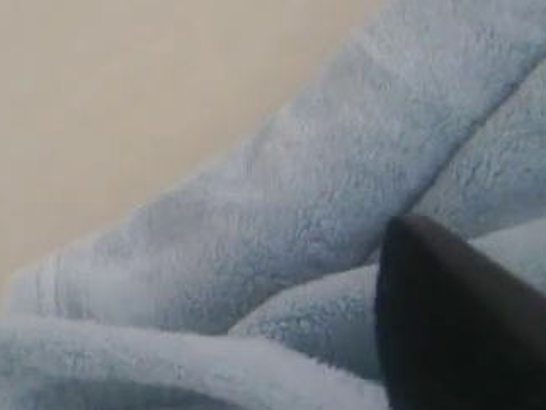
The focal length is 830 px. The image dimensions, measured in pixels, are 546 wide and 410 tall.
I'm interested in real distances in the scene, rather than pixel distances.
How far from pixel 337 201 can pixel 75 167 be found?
126 mm

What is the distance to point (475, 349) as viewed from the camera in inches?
3.76

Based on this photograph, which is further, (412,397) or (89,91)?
(89,91)

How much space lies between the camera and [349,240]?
26.2 centimetres

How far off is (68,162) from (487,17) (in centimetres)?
17.4

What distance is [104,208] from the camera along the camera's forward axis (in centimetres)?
32.6

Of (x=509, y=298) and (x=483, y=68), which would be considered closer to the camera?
(x=509, y=298)

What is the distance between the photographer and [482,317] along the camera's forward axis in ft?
0.31

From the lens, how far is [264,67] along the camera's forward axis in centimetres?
30.8

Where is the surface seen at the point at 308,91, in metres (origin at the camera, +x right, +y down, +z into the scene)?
(0.012, -0.038, 0.281)

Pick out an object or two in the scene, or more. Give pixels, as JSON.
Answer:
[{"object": "towel", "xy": [191, 392]}]

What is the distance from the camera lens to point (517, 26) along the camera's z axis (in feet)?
0.83

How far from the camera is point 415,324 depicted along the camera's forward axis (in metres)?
0.11

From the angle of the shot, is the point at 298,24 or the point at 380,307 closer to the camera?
the point at 380,307

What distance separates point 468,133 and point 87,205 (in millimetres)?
152

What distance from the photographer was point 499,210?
0.811 ft

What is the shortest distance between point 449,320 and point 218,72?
0.748ft

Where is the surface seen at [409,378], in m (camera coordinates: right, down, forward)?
(0.017, 0.022, 0.115)
